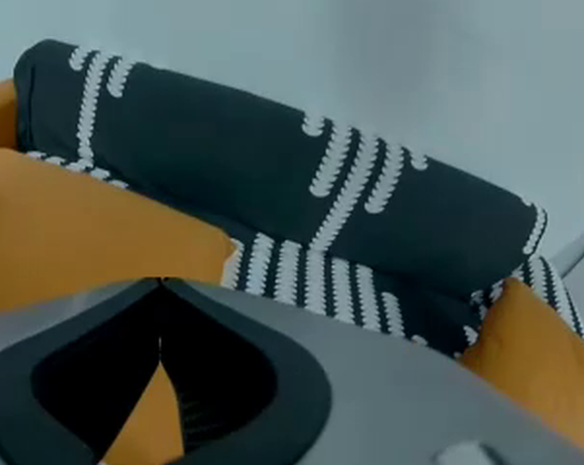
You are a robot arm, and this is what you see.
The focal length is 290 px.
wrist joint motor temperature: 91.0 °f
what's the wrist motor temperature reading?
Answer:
91.0 °f
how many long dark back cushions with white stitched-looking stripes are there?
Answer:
just one
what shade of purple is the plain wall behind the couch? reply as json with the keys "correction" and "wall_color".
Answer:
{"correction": "the wall isn't purple", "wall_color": "pale blue-grey"}
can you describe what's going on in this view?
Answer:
it's a tilted view of a couch with a dark back covered in white stripe patterns, with plain orange-yellow parts on either side. a pale wall is behind it, and in front there's a smooth grey surface with a black, pointed gripper-like shape at the lower left.
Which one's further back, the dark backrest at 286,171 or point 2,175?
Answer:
the dark backrest at 286,171
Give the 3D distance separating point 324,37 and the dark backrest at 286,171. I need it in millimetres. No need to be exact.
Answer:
about 304 mm
